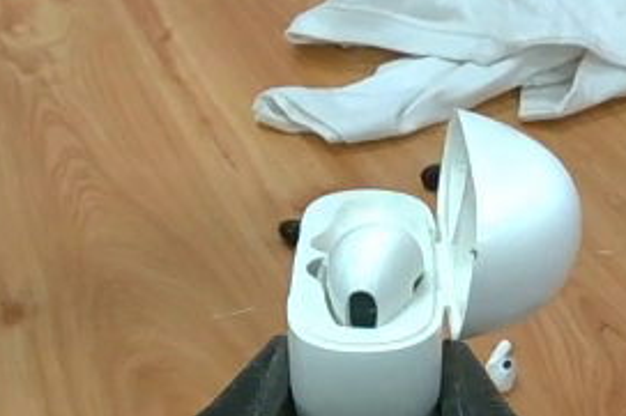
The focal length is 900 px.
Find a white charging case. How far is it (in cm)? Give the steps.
Position in the image: (500, 244)
Edges: (297, 406), (529, 139)
Size in the image = sqrt((529 - 297)^2 + (406 - 139)^2) = 354 px
Physical size ≈ 4.7 cm
Distance = focal length * physical size / size in the image = 900 * 4.7 / 354 = 11.9 cm
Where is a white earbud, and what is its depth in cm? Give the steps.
Position in the image: (373, 263)
Edges: (321, 275), (422, 275)
Size in the image = 422 - 321 = 101 px
Physical size ≈ 1.3 cm
Distance = focal length * physical size / size in the image = 900 * 1.3 / 101 = 11.6 cm
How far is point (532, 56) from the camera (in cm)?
57.6
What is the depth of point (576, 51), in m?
0.579
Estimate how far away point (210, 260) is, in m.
0.461
